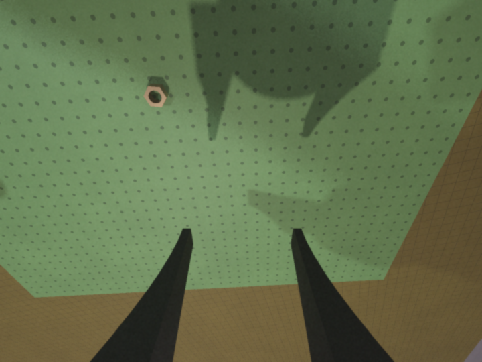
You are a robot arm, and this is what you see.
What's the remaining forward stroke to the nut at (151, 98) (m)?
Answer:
0.057 m.
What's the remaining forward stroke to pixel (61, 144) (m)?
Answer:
0.060 m.
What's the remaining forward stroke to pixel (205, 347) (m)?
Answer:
0.080 m.
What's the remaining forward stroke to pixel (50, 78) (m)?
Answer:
0.058 m.
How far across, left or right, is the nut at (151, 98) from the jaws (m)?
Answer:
Left: 0.061 m.
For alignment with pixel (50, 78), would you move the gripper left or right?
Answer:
Left.
